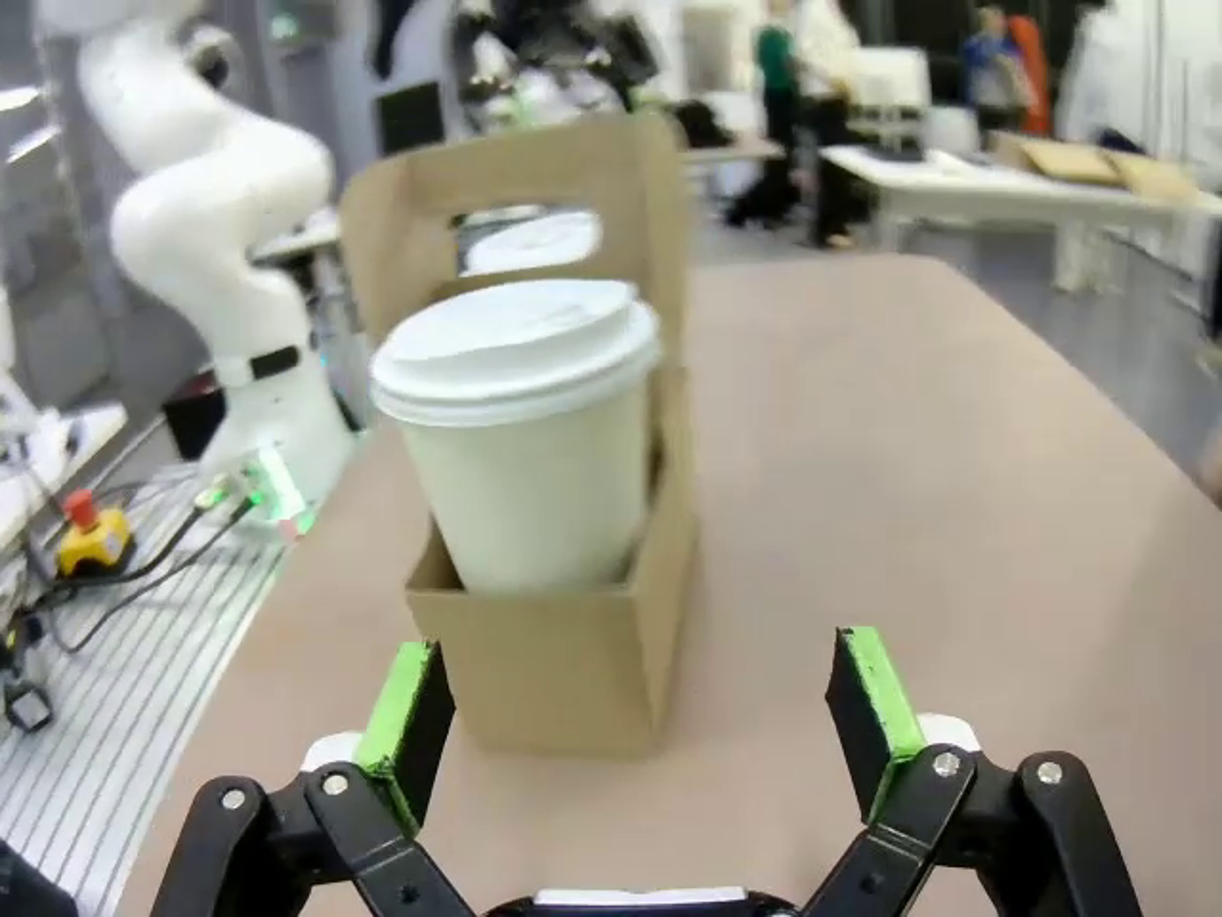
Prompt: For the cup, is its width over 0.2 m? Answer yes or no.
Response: no

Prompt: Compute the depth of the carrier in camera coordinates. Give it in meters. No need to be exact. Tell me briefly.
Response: The carrier sits about 0.24 m away.

